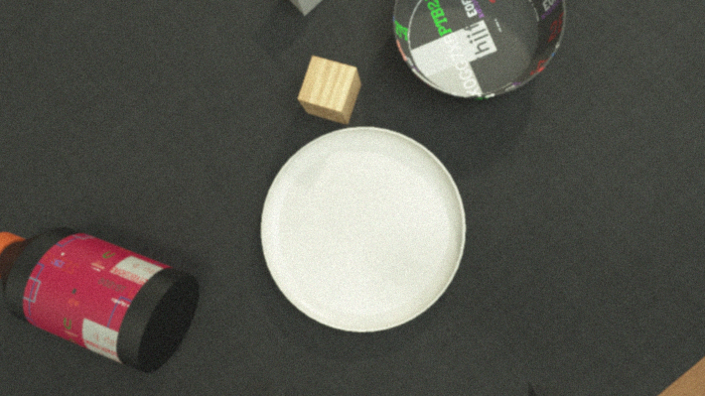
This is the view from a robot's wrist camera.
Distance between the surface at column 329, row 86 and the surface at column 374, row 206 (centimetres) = 8.7
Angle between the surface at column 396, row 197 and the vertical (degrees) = 90
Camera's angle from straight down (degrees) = 10
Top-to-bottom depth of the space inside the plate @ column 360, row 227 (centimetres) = 0.8
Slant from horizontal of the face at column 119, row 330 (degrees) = 9
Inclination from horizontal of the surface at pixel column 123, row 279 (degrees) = 40
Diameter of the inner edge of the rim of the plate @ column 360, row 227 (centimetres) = 13.7
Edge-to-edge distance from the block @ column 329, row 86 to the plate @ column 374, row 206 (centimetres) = 0.6
